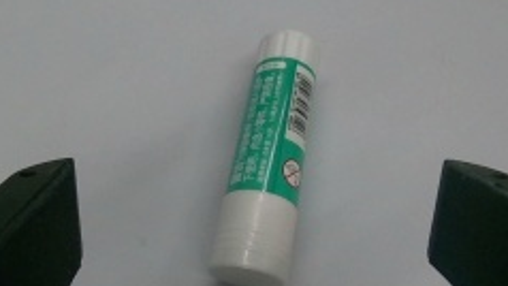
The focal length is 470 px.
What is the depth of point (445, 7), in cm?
22.4
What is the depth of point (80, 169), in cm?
17.3
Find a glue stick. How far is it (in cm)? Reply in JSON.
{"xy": [259, 208], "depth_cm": 14.7}
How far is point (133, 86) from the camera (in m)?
0.190
